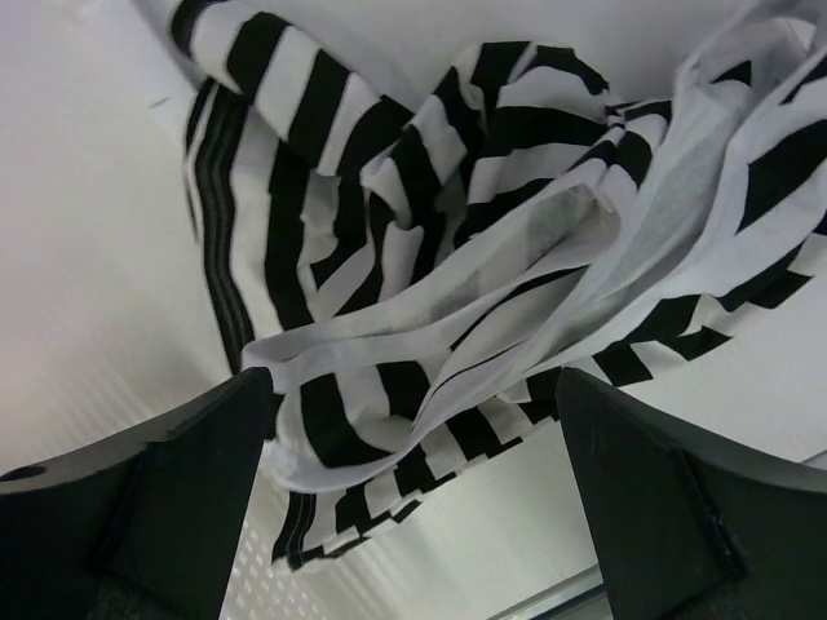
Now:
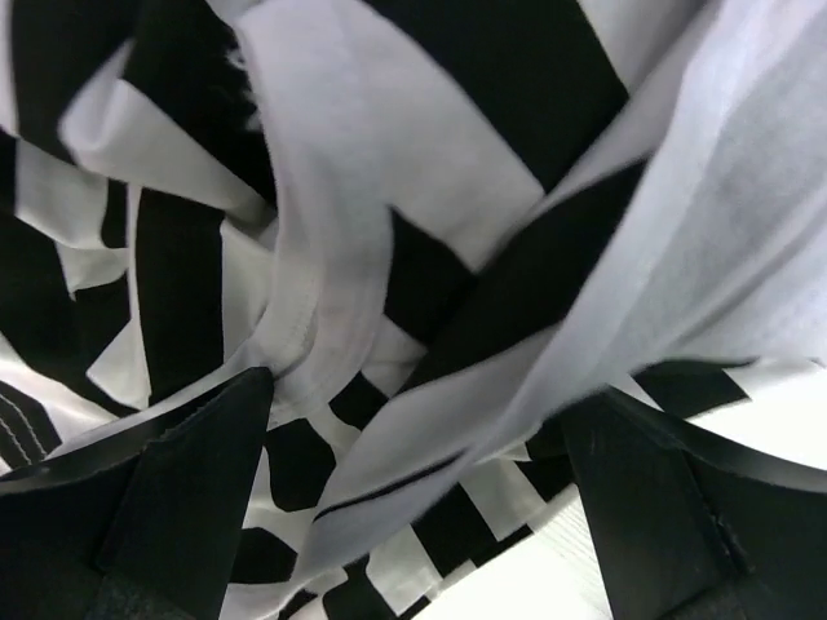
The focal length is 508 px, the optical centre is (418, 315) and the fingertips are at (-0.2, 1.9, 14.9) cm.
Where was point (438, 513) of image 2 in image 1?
[465, 424]
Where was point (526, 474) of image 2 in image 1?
[523, 409]
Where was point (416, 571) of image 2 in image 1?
[452, 455]
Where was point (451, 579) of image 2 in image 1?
[472, 463]
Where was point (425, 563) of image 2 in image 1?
[458, 451]
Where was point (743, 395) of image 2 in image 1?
[650, 376]
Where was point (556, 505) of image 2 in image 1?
[538, 426]
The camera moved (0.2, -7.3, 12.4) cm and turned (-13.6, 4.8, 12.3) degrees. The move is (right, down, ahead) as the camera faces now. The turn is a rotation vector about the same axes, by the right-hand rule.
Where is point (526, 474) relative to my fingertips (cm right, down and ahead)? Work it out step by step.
In image 1: (523, 409)
Lens distortion: small
Corrected for the turn = (523, 409) rotated by (13.6, -4.8, -12.3) degrees = (483, 268)
Disparity in y = 268 - 474 = -206 px
Pixels from centre = 268 - 315 = -47 px
Depth = (focal length * move down - pixels from centre * move ahead) / disparity = (508 * (-7.3) - (-47) * 12.4) / (-206) = (-3708.4 - (-582.8)) / (-206) = -3125.6 / (-206) = 15.2 cm
Right of the camera = (x - centre x) * depth / focal length = (526 - 418) * 15.2 / 508 = 3.2 cm
Down from the camera = (y - centre y) * depth / focal length = (474 - 315) * 15.2 / 508 = 4.8 cm
Offset = (right, down, depth) - fingertips = (3.2, 4.8, 15.2) - (-0.2, 1.9, 14.9) = (3.4, 2.9, 0.3) cm
Is that point where the fingertips would close? no
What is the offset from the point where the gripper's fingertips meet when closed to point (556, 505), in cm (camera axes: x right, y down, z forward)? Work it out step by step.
In image 1: (538, 426)
Lens distortion: small
Corrected for the turn = (538, 426) rotated by (13.6, -4.8, -12.3) degrees = (500, 281)
Disparity in y = 281 - 505 = -224 px
Pixels from centre = 281 - 315 = -34 px
Depth = (focal length * move down - pixels from centre * move ahead) / disparity = (508 * (-7.3) - (-34) * 12.4) / (-224) = (-3708.4 - (-421.6)) / (-224) = -3286.8 / (-224) = 14.7 cm
Right of the camera = (x - centre x) * depth / focal length = (556 - 418) * 14.7 / 508 = 4.0 cm
Down from the camera = (y - centre y) * depth / focal length = (505 - 315) * 14.7 / 508 = 5.5 cm
Offset = (right, down, depth) - fingertips = (4.0, 5.5, 14.7) - (-0.2, 1.9, 14.9) = (4.2, 3.6, -0.2) cm
Is that point where the fingertips would close? no
